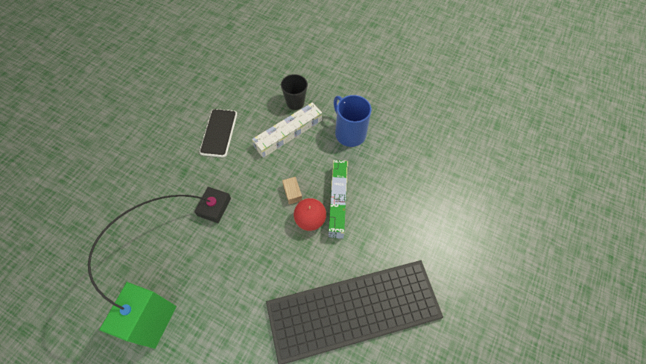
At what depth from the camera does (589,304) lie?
890 mm

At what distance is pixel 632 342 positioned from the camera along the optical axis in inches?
33.67

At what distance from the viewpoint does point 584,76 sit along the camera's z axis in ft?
3.922

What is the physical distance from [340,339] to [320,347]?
4.2 cm

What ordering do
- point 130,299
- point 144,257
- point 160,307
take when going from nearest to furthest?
point 130,299 → point 160,307 → point 144,257

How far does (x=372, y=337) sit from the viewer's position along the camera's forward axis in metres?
0.840

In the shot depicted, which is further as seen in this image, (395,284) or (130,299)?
(395,284)

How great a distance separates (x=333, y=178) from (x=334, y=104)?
0.214 meters

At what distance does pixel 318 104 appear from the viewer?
113.1 centimetres

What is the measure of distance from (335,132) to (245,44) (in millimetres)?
423

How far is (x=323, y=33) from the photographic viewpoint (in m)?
1.258

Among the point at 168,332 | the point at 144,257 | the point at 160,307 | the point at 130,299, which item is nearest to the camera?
the point at 130,299

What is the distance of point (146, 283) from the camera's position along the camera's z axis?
35.29 inches

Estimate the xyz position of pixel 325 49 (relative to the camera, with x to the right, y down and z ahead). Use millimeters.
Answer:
(9, -401, 1226)

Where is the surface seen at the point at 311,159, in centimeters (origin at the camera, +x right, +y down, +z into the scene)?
(-3.1, -5.9, 104.9)

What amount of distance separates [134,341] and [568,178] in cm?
105.9

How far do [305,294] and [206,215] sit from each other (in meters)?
0.290

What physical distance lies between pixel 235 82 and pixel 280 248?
514mm

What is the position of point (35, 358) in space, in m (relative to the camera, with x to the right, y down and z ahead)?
(-0.580, 0.355, 0.824)

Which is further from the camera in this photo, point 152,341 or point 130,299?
point 152,341

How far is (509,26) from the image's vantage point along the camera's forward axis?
50.65 inches

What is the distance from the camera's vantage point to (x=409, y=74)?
3.891ft

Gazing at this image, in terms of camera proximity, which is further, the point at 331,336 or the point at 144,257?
the point at 144,257
